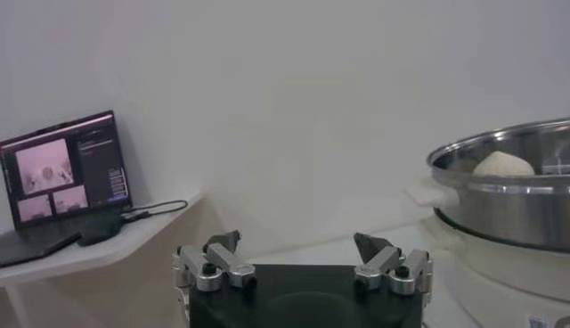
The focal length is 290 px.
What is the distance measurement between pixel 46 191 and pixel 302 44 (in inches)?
30.25

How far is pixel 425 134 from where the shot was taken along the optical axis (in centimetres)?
68.6

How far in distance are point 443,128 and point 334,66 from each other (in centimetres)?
29.4

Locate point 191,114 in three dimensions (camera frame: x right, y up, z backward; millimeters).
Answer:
(-242, 128, -740)

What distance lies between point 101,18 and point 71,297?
789 mm

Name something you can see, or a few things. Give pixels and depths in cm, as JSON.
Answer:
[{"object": "laptop", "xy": [62, 174], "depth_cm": 76.5}, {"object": "baozi", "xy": [503, 164], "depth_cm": 41.7}]

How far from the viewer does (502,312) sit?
33.5 cm

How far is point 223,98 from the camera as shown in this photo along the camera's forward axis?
72.6cm

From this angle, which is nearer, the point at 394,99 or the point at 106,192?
the point at 394,99

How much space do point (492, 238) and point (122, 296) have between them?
0.924 meters

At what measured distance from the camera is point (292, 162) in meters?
0.731

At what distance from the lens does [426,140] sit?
68.8 centimetres

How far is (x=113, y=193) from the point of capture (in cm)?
74.5

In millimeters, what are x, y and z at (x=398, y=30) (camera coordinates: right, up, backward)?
(253, 303, -658)

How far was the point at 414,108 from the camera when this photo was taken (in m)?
0.680

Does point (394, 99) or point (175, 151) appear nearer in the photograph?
point (394, 99)

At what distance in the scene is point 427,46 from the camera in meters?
0.657

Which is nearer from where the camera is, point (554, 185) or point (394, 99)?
point (554, 185)
